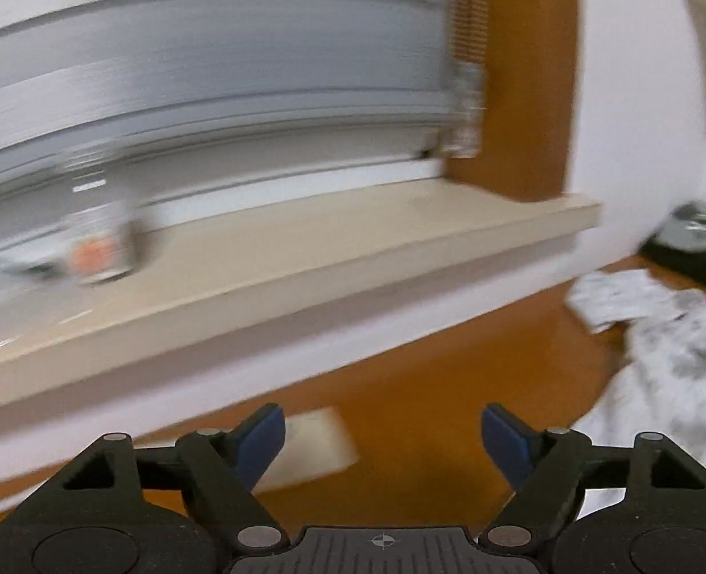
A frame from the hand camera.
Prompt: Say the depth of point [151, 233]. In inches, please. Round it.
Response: The camera is 12 in from point [151, 233].

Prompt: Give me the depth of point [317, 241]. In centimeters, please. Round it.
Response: The depth is 28 cm.

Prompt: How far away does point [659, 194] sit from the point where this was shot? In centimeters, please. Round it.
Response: 55 cm.

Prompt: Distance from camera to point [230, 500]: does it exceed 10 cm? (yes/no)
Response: No.

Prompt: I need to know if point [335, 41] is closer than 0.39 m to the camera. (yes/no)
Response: Yes.

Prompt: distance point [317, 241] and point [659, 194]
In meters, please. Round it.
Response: Around 0.59 m, point to point.

